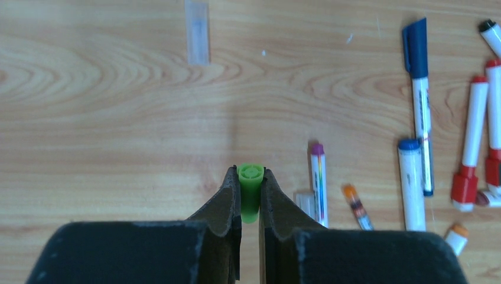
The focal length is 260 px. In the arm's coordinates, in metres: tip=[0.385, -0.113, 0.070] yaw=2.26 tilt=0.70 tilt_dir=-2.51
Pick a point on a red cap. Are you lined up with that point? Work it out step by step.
Red cap: pixel (479, 79)
Spot straight below the gripper: (249, 152)
Error right in the picture: about 0.175 m
Error up in the picture: about 0.060 m
Picture right, in the arm's axes = (cos(yaw), sin(yaw)) = (cos(2.26), sin(2.26)) = (-0.636, 0.772)
Picture up, in the arm's axes = (-sin(yaw), cos(yaw)) = (-0.772, -0.636)
Move = error right * picture right + error up * picture up = 0.175 * (-0.636, 0.772) + 0.060 * (-0.772, -0.636) = (-0.158, 0.097) m
Goal = tip + move = (0.385, -0.113) + (-0.158, 0.097) = (0.227, -0.016) m
Length of the move = sqrt((-0.158)^2 + 0.097^2) = 0.185 m
Lined up (within 0.02 m)? 0.185 >= 0.02, so no
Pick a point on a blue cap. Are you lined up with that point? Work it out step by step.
Blue cap: pixel (415, 31)
Spot straight below the gripper: (249, 152)
Error right in the picture: about 0.116 m
Error up in the picture: about 0.092 m
Picture right, in the arm's axes = (cos(yaw), sin(yaw)) = (cos(2.26), sin(2.26)) = (-0.636, 0.772)
Picture up, in the arm's axes = (-sin(yaw), cos(yaw)) = (-0.772, -0.636)
Move = error right * picture right + error up * picture up = 0.116 * (-0.636, 0.772) + 0.092 * (-0.772, -0.636) = (-0.145, 0.031) m
Goal = tip + move = (0.385, -0.113) + (-0.145, 0.031) = (0.240, -0.082) m
Length of the move = sqrt((-0.145)^2 + 0.031^2) = 0.148 m
Lined up (within 0.02 m)? 0.148 >= 0.02, so no
